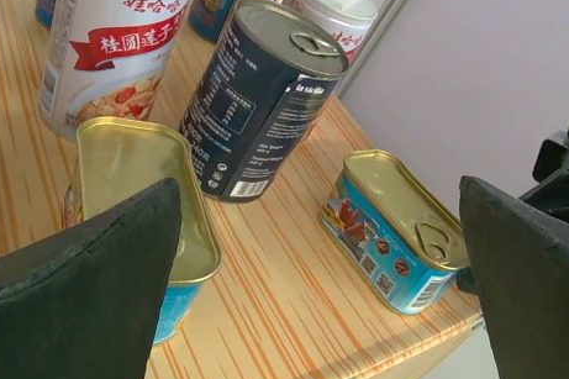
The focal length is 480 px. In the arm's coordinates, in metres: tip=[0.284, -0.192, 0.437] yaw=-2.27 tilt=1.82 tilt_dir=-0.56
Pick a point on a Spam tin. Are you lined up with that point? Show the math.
Spam tin: at (402, 240)
Where the gripper would land if lowered vertically: (189, 374)
Gap right in the picture ≈ 0.093 m
Gap up in the picture ≈ 0.081 m
Picture right, in the arm's axes = (cos(yaw), sin(yaw)) = (cos(-2.27), sin(-2.27)) = (-0.644, -0.765)
Picture up, in the arm's axes = (-sin(yaw), cos(yaw)) = (0.765, -0.644)
Move = gap right · picture right + gap up · picture up = 0.093 · (-0.644, -0.765) + 0.081 · (0.765, -0.644) = (0.002, -0.123) m
Goal = tip + move = (0.284, -0.192) + (0.002, -0.123) = (0.286, -0.315) m
Length of the move = √(0.002² + (-0.123)²) = 0.123 m
Lined up (within 0.02 m)? 0.123 ≥ 0.02, so no
